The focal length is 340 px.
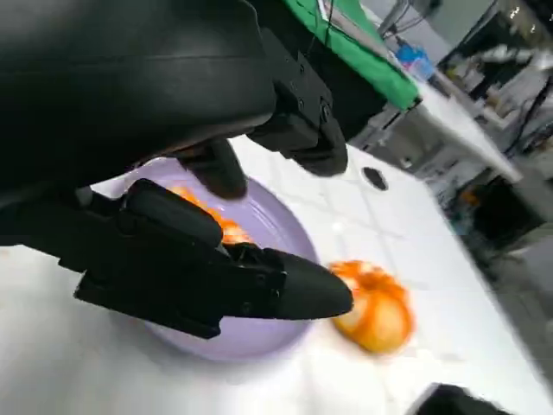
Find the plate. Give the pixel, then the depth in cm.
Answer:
[259, 333], 27.2 cm

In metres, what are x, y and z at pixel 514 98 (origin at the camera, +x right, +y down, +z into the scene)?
(1.979, -0.935, 2.852)

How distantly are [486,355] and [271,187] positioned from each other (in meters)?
0.37

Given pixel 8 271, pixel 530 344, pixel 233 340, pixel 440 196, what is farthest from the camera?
pixel 440 196

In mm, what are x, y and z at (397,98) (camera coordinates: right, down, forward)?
(315, -302, 921)

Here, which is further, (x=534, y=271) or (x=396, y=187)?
(x=534, y=271)

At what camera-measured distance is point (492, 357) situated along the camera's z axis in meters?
0.47

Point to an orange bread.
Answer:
(378,305)

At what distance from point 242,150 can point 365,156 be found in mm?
328

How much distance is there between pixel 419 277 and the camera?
491 mm

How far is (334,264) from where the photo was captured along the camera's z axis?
0.38 metres

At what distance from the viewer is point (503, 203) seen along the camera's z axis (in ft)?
8.04

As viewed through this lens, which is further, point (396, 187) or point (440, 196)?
point (440, 196)

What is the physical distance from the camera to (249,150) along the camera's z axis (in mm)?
452

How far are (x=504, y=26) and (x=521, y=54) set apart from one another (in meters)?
0.42

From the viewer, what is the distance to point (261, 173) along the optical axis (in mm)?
432

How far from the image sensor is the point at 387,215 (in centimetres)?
56.4

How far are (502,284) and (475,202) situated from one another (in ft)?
2.07

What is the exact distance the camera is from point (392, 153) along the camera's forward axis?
259.2 centimetres
